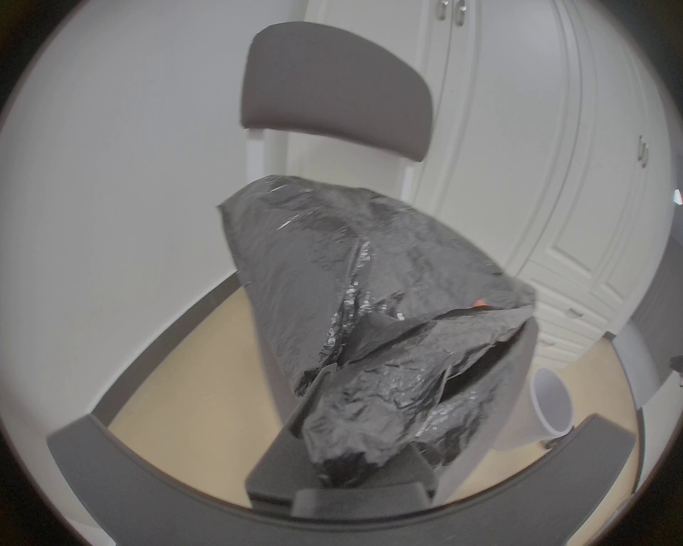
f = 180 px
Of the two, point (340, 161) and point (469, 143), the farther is point (340, 161).
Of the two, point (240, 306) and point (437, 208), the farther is point (240, 306).
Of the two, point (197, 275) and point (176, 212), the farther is point (197, 275).
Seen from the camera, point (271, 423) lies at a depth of 389 mm.
